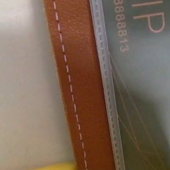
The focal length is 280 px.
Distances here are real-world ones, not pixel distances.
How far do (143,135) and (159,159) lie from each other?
0.037 feet

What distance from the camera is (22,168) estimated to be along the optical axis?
86 mm

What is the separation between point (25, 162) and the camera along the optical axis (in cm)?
8.6

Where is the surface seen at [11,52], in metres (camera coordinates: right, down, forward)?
(-0.020, -0.009, 0.080)

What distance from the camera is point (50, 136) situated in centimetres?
8.6

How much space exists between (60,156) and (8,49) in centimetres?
3.6

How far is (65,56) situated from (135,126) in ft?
0.103

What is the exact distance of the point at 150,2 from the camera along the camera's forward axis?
3.08 inches

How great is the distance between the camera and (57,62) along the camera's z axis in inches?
3.03

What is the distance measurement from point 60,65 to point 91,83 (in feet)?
0.034

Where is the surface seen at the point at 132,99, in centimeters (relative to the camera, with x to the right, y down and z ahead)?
(1.5, 0.4, 8.4)

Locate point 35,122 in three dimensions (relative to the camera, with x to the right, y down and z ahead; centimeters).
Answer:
(-1.4, 1.1, 8.5)

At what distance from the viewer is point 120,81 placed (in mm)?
82

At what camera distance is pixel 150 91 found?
0.278 feet

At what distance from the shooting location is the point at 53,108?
8.5 centimetres

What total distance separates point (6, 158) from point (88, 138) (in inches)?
0.96

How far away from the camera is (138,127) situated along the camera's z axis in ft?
0.285

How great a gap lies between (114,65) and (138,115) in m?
0.018
